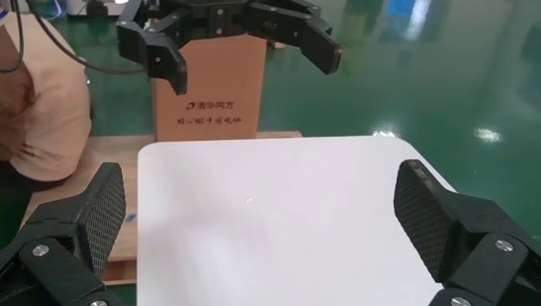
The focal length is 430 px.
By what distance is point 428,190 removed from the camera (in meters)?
0.128

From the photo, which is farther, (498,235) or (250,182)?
(250,182)

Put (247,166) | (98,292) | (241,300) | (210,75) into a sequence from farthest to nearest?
(210,75) → (247,166) → (241,300) → (98,292)

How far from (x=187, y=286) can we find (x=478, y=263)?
1.758 ft

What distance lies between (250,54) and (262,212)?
0.992 m

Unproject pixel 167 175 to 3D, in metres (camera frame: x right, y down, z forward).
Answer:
(-0.189, 0.041, 0.777)

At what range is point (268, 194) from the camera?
2.477 ft

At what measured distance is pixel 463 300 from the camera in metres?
0.084

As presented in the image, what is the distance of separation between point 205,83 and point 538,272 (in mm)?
1564

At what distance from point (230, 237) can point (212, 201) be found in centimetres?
8.7

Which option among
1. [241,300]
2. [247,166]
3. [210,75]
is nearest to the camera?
[241,300]

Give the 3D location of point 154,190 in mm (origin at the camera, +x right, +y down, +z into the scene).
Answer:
(-203, 65, 739)

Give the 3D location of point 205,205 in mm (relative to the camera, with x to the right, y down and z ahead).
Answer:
(-110, 87, 717)

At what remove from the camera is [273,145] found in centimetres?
88.2

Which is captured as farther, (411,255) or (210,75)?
(210,75)

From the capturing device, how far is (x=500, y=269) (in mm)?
93

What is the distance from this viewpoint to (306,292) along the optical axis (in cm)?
59.2

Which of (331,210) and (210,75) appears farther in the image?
(210,75)

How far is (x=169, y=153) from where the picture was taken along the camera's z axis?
0.832 meters

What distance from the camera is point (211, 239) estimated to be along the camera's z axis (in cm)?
65.6

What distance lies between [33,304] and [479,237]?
107 millimetres

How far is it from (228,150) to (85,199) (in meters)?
0.740

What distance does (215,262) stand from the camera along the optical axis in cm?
62.0
